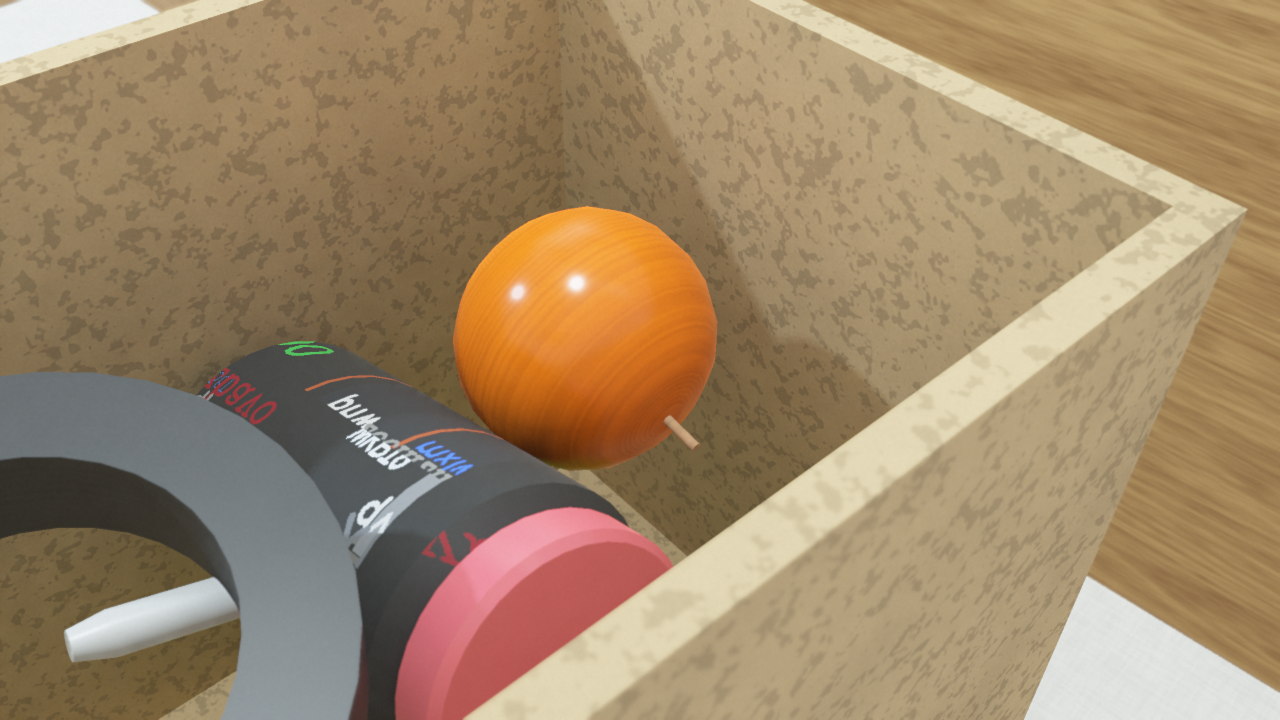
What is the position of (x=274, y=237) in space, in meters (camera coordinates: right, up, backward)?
(-0.096, 0.032, -0.309)

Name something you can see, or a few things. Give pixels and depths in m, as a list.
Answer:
- plug (150, 621): 0.211 m

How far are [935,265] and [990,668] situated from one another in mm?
93

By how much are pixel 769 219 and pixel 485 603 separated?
5.33 inches

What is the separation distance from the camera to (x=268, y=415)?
0.283 metres

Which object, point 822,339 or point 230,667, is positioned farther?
point 230,667

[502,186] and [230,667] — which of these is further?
[230,667]

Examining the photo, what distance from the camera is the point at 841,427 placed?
32.2 centimetres

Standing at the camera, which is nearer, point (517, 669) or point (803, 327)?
point (517, 669)

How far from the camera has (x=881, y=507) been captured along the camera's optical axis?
16.8 cm

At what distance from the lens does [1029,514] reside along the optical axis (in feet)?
0.733

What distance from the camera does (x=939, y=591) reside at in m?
0.209

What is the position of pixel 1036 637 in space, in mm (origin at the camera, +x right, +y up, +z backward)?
(96, -67, -287)

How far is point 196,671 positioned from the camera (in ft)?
1.237

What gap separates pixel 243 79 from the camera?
279 millimetres

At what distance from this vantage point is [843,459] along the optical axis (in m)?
0.169

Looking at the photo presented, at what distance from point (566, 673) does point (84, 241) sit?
18.9 centimetres

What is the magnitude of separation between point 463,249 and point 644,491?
0.121 m
